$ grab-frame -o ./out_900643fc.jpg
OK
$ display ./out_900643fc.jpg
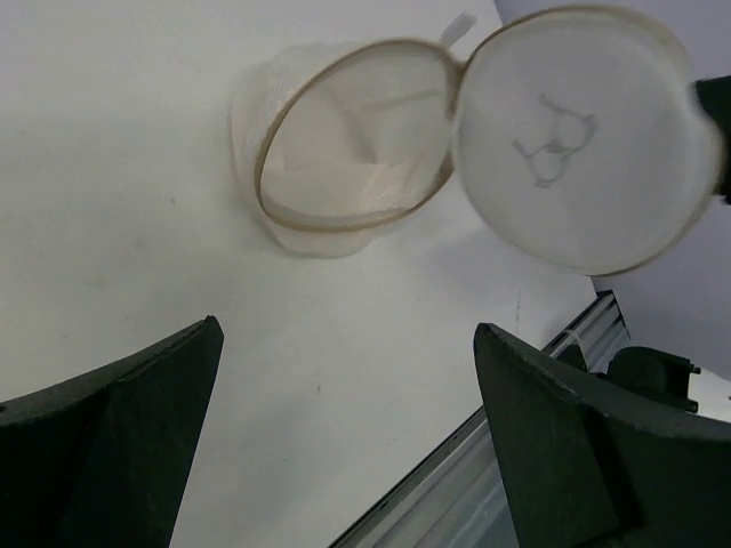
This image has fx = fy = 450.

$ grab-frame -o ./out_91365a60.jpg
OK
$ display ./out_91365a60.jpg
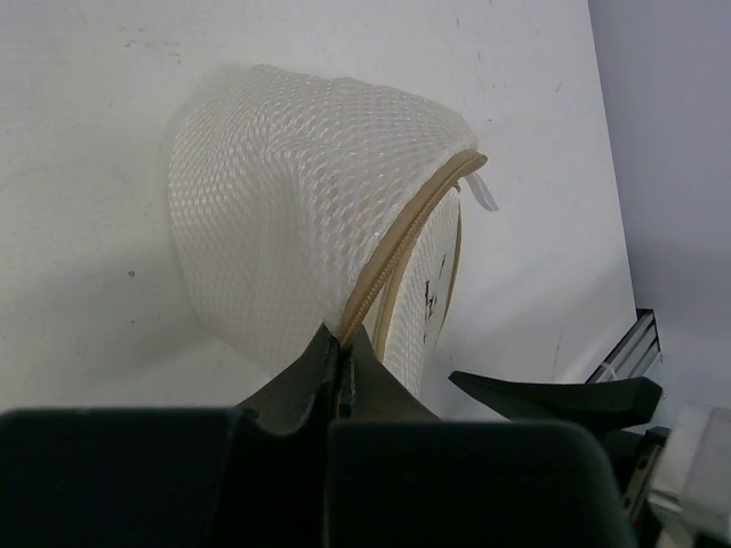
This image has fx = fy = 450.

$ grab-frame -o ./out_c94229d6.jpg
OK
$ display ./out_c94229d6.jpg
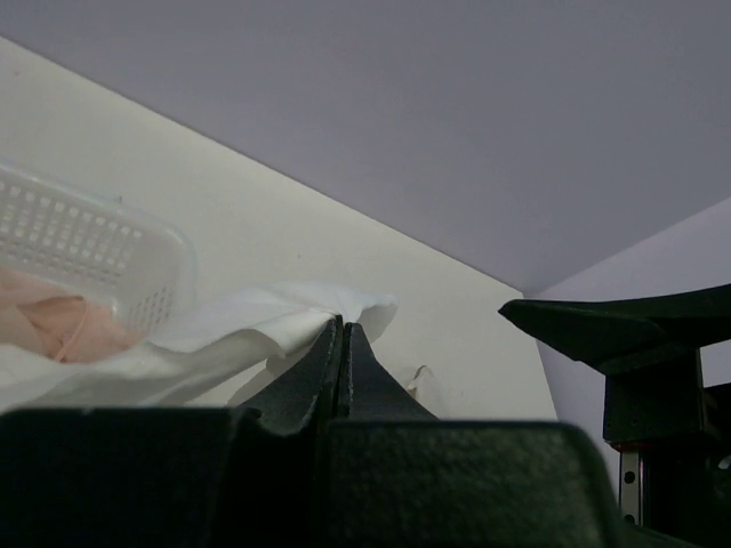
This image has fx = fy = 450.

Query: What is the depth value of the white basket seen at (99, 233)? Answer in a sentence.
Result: From where the picture was taken, the white basket seen at (99, 233) is about 396 mm away.
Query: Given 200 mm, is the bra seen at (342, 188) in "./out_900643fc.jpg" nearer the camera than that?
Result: No.
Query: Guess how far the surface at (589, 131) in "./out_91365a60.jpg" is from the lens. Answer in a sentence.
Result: Seen from the camera, the surface at (589, 131) in "./out_91365a60.jpg" lies at a depth of 544 mm.
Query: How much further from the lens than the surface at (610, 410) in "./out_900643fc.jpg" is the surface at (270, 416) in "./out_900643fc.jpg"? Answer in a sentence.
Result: Relative to the surface at (610, 410) in "./out_900643fc.jpg", the surface at (270, 416) in "./out_900643fc.jpg" is further back by 255 mm.
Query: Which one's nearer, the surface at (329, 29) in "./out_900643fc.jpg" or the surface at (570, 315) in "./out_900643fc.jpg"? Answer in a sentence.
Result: Between the surface at (329, 29) in "./out_900643fc.jpg" and the surface at (570, 315) in "./out_900643fc.jpg", the lens is nearest to the surface at (329, 29) in "./out_900643fc.jpg".
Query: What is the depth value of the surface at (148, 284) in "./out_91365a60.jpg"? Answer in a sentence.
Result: From where the picture was taken, the surface at (148, 284) in "./out_91365a60.jpg" is about 216 mm away.
